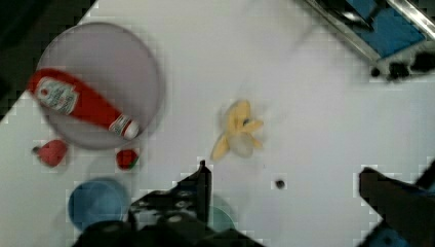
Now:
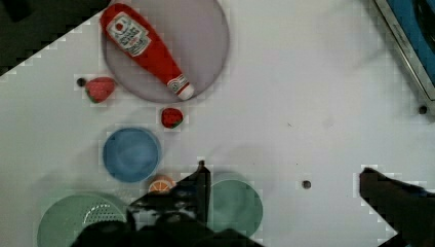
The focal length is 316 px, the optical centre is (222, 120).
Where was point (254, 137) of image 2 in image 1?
[314, 111]
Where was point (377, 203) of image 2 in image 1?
on the gripper
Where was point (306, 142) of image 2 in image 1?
[364, 100]
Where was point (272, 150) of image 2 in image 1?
[335, 119]
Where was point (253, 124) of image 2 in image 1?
[309, 99]
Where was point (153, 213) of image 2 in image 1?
on the gripper
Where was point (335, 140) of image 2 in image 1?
[391, 89]
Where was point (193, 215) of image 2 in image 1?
on the gripper
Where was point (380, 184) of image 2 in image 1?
on the gripper
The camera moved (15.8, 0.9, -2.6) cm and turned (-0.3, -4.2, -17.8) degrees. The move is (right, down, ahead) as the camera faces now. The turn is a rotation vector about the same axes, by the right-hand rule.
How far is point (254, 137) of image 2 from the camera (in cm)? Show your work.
In image 1: (314, 111)
Lens distortion: small
Corrected for the turn = (314, 111) rotated by (0.3, 4.2, 17.8) degrees = (338, 142)
Disparity in x = 338 − 254 = 84 px
Pixels from centre = 338 − 222 = 116 px
Depth = (focal length × move right − pixels from centre × move ahead) / disparity = (316 × 15.8 − 116 × (-2.6)) / 84 = (4992.8 − (-301.6)) / 84 = 5294.4 / 84 = 63.0 cm
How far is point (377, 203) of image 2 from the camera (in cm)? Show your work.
In image 1: it moves with the camera, so can't triangulate
Depth ≈ 14.7 cm
